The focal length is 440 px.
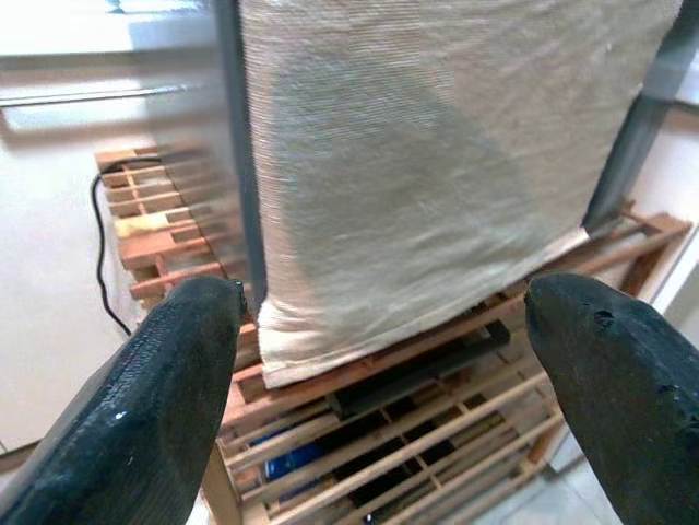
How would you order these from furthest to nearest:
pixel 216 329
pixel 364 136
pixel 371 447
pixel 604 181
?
pixel 371 447 → pixel 604 181 → pixel 364 136 → pixel 216 329

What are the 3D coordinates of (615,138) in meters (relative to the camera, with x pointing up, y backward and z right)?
(0.102, -0.379, 0.233)

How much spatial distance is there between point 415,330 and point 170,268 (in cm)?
24.3

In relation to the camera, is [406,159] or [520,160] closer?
[406,159]

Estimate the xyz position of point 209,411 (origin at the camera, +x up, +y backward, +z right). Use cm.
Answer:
(-2.8, -7.9, -2.5)

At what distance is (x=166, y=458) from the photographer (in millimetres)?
62

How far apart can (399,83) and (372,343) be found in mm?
190

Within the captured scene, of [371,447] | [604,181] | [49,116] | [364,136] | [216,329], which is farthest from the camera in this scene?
[49,116]

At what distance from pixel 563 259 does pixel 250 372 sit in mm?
342

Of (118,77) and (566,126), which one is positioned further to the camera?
(118,77)

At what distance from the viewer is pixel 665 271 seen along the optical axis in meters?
0.567

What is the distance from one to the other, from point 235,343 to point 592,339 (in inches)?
2.76

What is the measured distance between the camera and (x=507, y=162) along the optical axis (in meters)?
0.315

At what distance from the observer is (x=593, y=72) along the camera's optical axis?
1.027 feet

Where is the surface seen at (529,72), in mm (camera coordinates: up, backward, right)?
(117, -279, 116)

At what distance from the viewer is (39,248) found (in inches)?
25.65

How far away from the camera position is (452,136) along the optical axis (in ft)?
0.901

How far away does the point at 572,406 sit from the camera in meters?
0.084

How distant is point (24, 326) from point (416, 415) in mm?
637

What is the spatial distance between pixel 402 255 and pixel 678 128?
0.435 m

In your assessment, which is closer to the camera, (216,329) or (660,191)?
(216,329)

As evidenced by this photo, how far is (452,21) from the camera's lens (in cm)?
23.3

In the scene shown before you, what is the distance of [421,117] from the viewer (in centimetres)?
25.5
